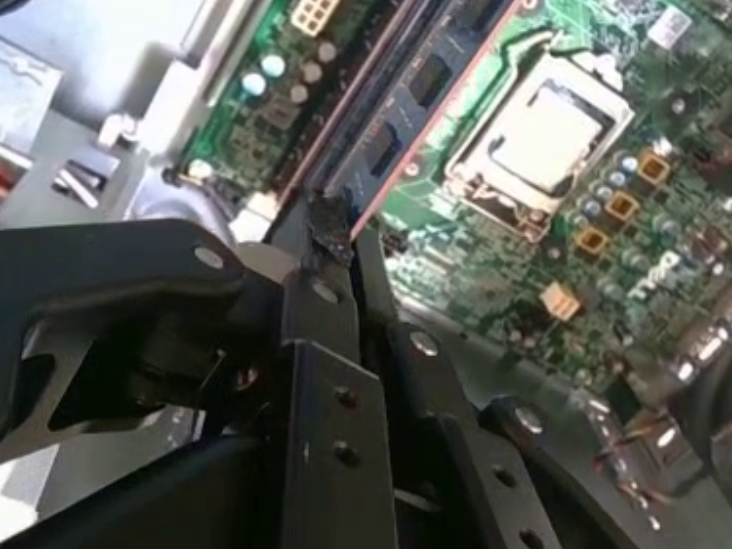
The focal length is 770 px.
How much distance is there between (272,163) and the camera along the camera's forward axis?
30.9 cm

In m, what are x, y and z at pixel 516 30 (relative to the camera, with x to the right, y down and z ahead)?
(0.055, -0.091, 0.294)

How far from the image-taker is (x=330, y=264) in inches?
5.37

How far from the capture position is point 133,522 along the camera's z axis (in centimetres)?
6.9

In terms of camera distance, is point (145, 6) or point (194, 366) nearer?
point (194, 366)

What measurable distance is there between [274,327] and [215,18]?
0.707ft

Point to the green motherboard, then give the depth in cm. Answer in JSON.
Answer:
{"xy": [691, 79], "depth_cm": 31.0}

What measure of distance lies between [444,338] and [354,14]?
0.15 m

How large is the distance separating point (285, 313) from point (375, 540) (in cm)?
4.6

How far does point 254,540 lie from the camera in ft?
0.24

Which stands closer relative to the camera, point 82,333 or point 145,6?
point 82,333

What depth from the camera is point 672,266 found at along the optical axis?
35.1cm

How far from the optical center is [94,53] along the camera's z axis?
0.976ft

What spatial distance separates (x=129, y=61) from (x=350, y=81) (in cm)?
9.3

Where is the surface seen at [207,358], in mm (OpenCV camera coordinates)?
(-23, 12, 109)

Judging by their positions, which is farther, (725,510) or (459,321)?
(459,321)

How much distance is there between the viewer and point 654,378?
0.35m

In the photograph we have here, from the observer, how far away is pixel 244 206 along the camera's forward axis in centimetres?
31.7
